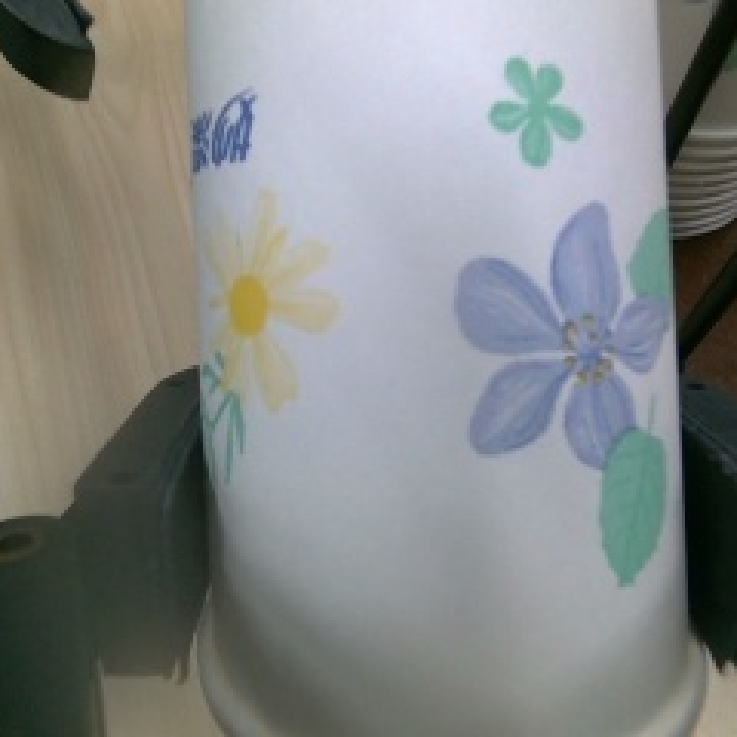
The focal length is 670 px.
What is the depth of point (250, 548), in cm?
6.0
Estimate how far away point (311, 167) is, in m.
0.054
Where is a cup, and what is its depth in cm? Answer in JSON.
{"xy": [440, 385], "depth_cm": 5.3}
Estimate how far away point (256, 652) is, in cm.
6.1
